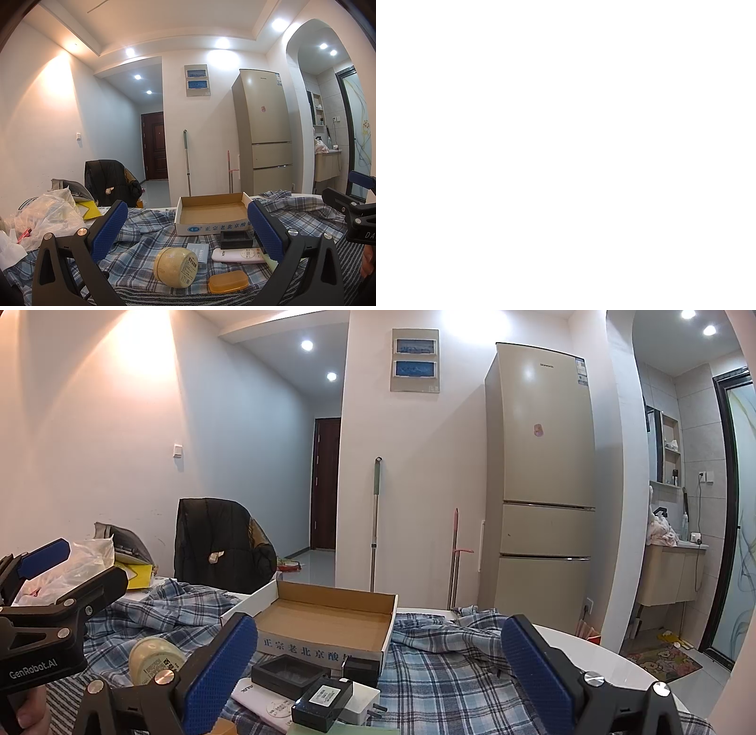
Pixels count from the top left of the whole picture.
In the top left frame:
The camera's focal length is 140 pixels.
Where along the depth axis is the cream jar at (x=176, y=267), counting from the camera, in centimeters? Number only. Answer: 15.9
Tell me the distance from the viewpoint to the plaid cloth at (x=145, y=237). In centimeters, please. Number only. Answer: 30.3
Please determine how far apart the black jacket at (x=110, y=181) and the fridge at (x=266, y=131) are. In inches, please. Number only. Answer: 65.9
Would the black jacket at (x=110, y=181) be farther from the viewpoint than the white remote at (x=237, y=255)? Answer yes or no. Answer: yes
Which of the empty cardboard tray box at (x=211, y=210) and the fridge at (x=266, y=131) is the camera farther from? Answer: fridge
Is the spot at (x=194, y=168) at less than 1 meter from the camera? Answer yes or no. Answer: no
